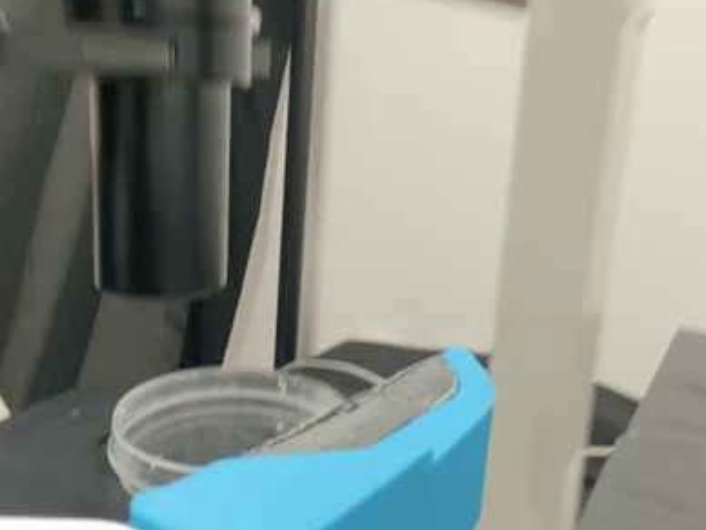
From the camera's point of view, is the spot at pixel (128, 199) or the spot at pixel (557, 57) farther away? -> The spot at pixel (128, 199) is deeper.
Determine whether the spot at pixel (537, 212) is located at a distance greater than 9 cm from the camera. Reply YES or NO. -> YES
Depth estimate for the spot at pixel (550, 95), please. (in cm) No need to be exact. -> Maybe 20 cm.
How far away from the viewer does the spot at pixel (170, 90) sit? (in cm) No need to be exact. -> The camera is 25 cm from the spot at pixel (170, 90).
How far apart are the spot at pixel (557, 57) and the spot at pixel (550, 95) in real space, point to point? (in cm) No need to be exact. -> Approximately 1 cm.
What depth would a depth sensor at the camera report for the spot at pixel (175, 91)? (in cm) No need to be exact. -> The camera is 25 cm from the spot at pixel (175, 91).
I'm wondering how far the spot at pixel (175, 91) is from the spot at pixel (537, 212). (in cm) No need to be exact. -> 12 cm
